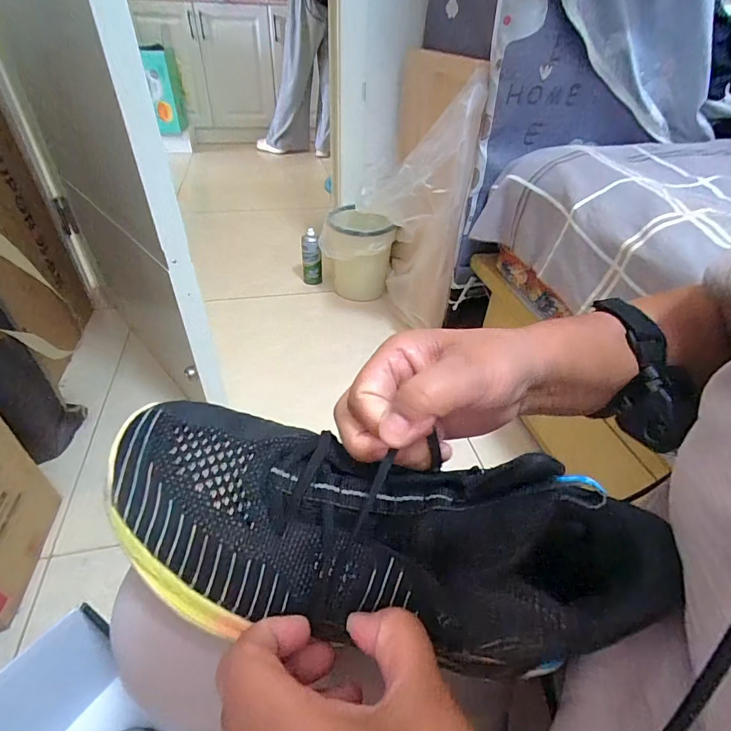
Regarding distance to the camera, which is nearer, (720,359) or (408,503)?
(408,503)

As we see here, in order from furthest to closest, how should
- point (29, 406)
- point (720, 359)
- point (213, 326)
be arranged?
1. point (213, 326)
2. point (29, 406)
3. point (720, 359)

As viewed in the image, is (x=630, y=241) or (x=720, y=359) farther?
(x=630, y=241)

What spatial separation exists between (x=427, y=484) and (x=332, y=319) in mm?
1034

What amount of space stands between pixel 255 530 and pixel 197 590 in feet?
0.121

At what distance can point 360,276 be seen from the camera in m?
1.254

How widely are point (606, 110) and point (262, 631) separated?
1.103m

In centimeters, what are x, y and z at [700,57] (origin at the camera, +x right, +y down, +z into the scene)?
(65.7, -60.4, 82.6)

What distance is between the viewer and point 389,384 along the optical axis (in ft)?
0.717

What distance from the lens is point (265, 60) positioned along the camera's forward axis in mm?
2297

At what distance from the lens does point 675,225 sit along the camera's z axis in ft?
1.775

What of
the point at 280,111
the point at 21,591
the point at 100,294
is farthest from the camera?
the point at 280,111

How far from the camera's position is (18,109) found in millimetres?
982

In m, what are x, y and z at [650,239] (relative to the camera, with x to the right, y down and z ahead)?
(0.371, -0.164, 0.547)

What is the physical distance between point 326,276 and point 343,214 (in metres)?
0.182

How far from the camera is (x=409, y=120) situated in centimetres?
97.9

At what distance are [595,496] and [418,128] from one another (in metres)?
1.044

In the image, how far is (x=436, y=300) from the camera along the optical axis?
107.5 cm

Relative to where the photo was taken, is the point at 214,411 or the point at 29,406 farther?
the point at 29,406

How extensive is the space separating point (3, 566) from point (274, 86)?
8.358 ft

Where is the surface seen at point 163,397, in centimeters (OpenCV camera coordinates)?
(-48.8, 7.6, 102.0)

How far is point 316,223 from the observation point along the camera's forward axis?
183.8cm

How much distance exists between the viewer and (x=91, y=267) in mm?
1287
